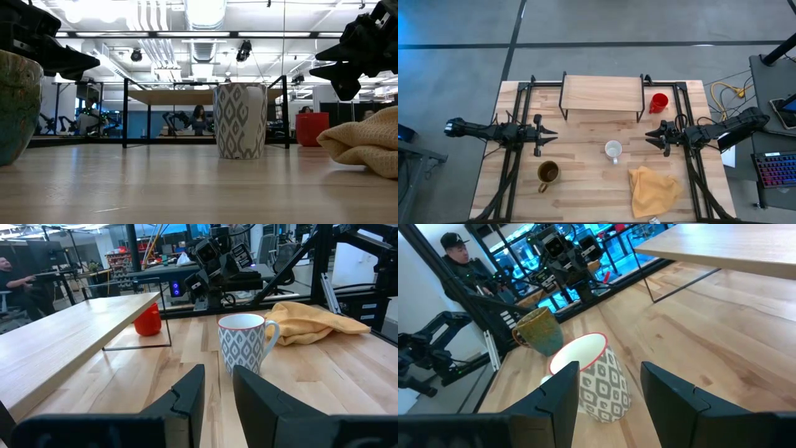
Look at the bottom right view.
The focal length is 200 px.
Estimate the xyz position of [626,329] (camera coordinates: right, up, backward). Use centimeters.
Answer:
(7.1, 1.7, -48.4)

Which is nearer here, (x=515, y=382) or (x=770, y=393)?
(x=770, y=393)

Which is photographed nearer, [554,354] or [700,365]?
[700,365]

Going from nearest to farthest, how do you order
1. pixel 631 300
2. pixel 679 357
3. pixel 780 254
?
pixel 780 254
pixel 679 357
pixel 631 300

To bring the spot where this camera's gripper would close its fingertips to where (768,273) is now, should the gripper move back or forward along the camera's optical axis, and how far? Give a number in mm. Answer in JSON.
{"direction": "forward", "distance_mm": 46}

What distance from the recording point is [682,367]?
30.7 cm

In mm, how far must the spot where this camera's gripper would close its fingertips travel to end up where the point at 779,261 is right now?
145

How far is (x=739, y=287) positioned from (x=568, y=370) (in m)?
0.46

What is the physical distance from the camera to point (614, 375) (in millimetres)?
252

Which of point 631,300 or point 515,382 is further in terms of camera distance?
point 631,300

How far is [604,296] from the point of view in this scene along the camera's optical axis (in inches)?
28.80

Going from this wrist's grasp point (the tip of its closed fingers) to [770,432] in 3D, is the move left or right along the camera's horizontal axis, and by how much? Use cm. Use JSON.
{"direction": "right", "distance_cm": 2.4}

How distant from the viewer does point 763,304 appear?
0.33 metres

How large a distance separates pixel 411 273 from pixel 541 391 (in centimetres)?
360.5

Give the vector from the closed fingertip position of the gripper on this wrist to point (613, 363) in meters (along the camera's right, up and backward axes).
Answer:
(0.011, -0.016, -0.144)

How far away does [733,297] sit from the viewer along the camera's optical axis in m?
0.39

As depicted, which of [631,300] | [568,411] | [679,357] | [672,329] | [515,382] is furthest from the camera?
[631,300]

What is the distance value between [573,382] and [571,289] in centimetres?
64.4

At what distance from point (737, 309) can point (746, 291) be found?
6.7 centimetres

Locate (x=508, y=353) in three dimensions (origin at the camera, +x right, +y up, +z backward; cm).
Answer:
(-32.7, -6.7, -75.7)

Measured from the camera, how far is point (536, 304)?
69.95 inches

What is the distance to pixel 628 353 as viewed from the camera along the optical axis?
40.0 centimetres

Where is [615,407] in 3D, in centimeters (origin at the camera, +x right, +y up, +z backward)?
(2.6, -9.6, -26.8)

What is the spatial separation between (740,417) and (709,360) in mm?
281

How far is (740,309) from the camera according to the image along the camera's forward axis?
35.0cm

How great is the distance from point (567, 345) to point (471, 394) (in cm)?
49.5

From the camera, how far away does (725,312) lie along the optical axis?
36.3cm
